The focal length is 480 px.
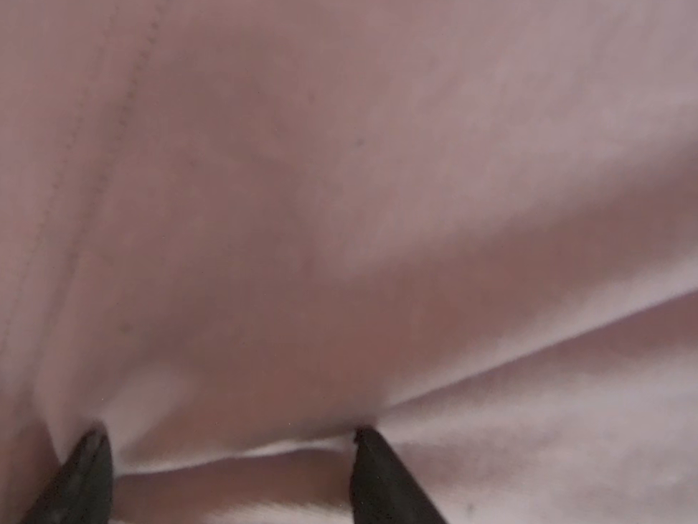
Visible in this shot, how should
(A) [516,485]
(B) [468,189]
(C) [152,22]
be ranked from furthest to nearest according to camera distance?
(A) [516,485]
(B) [468,189]
(C) [152,22]

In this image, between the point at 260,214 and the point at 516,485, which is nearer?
the point at 260,214

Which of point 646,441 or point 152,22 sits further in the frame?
point 646,441

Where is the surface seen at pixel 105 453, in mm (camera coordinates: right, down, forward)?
(-46, 33, 88)

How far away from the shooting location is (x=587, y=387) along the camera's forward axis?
0.357 feet

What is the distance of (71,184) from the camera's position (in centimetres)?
7.2

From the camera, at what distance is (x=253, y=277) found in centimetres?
8.7

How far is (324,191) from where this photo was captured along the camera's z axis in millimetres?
85

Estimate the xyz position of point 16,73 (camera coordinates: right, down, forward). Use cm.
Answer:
(-5.2, -2.8, 6.4)

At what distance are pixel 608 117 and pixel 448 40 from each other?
0.029m

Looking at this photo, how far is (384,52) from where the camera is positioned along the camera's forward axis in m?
0.078

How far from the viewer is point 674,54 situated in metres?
0.085

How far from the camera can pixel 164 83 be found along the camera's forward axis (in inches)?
2.80

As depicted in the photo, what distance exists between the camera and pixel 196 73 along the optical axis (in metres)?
0.072

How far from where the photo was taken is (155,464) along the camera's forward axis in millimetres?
94

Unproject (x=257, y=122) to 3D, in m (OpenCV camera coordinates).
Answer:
(-0.015, -0.022, 0.078)

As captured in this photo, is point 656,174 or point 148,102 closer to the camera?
point 148,102

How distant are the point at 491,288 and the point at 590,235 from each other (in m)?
0.018

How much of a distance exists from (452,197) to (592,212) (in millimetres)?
23

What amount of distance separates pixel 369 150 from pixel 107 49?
0.151 ft

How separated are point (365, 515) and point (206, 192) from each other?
0.202 ft

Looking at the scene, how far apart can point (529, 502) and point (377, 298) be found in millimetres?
56

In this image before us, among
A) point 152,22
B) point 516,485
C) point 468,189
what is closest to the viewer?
point 152,22
